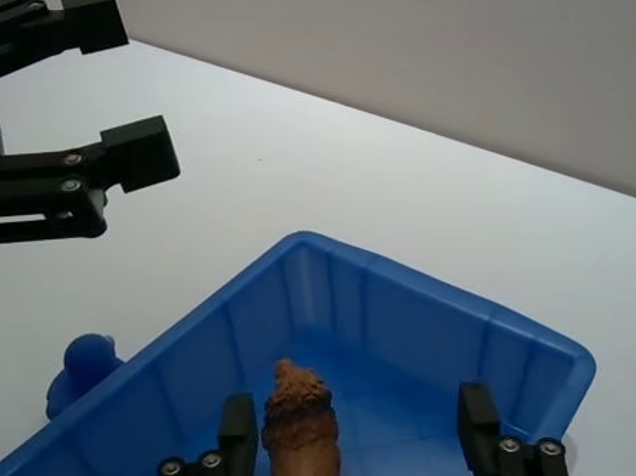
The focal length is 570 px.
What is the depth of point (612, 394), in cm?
32.5
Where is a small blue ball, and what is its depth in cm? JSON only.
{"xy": [86, 356], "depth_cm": 31.0}
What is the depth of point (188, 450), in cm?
30.1
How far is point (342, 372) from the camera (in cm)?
34.0
